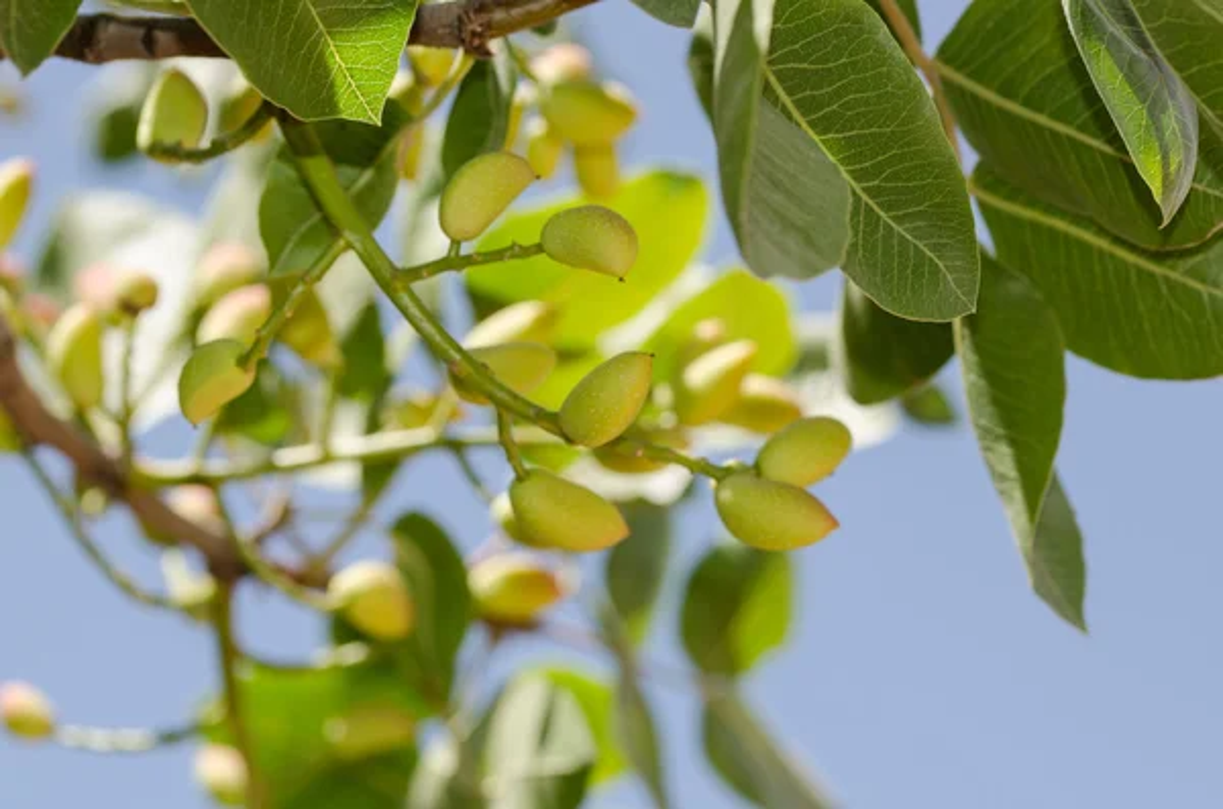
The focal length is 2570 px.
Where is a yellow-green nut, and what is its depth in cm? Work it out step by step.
Pixel: (771, 512)
Endpoints: (714, 496), (832, 530)
Span in the image = √((832 − 714)² + (530 − 496)²) = 123 px
Physical span ≈ 2.1 cm
Distance = focal length × physical span / span in the image = 2570 × 2.1 / 123 = 43.9 cm
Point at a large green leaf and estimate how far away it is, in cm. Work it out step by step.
Pixel: (1018, 404)
Endpoints: (993, 261), (1062, 616)
Span in the image = √((1062 − 993)² + (616 − 261)²) = 362 px
Physical span ≈ 6.5 cm
Distance = focal length × physical span / span in the image = 2570 × 6.5 / 362 = 46.1 cm
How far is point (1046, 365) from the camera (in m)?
0.461
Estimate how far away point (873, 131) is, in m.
0.405
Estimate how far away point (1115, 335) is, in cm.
47.3
